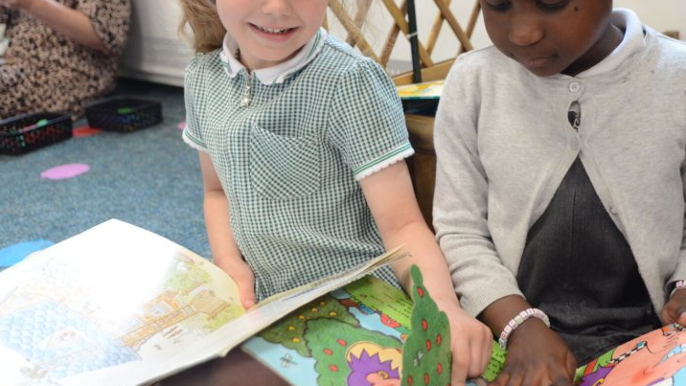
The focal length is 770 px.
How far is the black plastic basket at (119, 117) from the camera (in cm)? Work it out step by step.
Endpoints: (85, 114), (162, 114)
Physical size ≈ 21.3 cm
Size in the image = 162 − 85 = 77 px
Depth = focal length × physical size / size in the image = 770 × 21.3 / 77 = 213.0 cm
